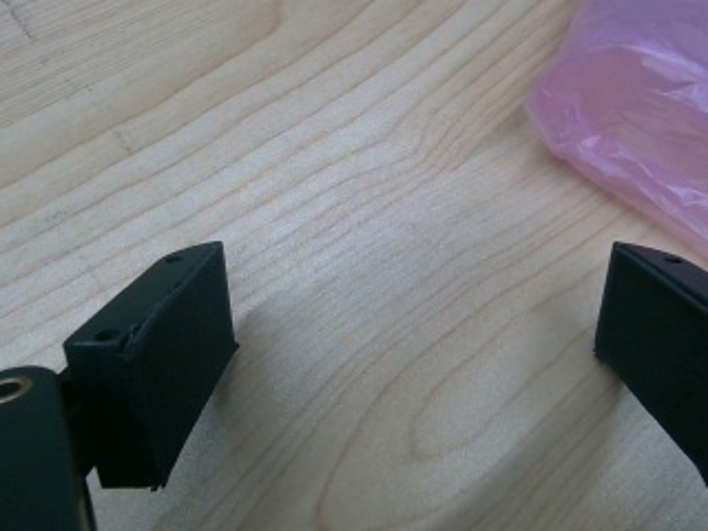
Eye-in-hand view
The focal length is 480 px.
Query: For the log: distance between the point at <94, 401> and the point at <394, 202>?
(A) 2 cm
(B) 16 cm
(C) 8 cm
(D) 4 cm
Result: (C) 8 cm
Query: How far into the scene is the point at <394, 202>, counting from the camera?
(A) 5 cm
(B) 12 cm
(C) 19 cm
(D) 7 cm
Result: (B) 12 cm
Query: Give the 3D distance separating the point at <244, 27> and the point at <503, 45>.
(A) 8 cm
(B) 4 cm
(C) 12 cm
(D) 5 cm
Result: (A) 8 cm
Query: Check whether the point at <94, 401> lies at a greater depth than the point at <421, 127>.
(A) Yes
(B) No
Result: (B) No
